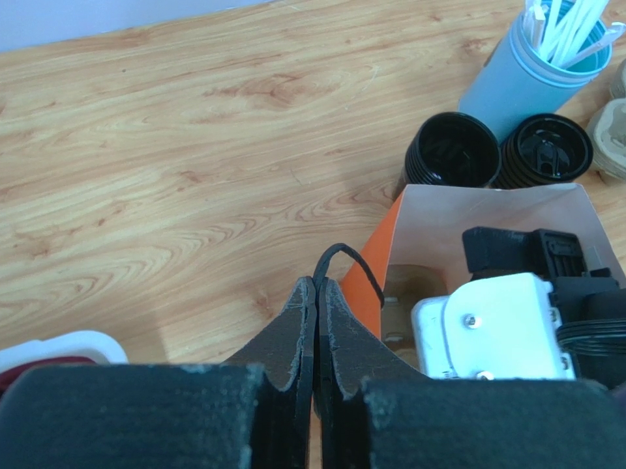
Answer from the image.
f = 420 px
Comparing the wooden table near (141, 146) and point (252, 346), the smaller distance from the camera belongs to point (252, 346).
From point (569, 34) to the wooden table near (141, 146) it is 0.519 metres.
The distance between the lens and point (569, 34) is 0.472 metres.
The camera is separated from point (422, 90) by 0.597 metres.
The actual distance between point (422, 90) and point (208, 90) is close to 0.295 metres.
Relative to the camera, point (35, 150) sits at a depth of 0.508 metres.
Point (208, 90) lies at roughly 0.560 metres from the camera.
